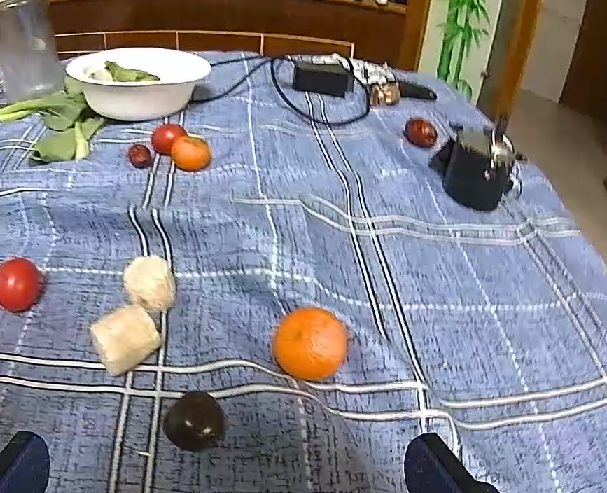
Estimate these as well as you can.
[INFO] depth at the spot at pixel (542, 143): 259.5 cm
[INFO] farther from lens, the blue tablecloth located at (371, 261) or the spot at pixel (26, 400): the blue tablecloth located at (371, 261)
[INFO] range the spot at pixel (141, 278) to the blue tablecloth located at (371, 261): 14.9 cm
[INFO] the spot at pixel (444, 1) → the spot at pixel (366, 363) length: 102.4 cm
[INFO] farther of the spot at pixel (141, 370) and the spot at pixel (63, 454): the spot at pixel (141, 370)
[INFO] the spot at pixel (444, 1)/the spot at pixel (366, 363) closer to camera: the spot at pixel (366, 363)
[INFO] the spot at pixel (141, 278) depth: 22.2 cm
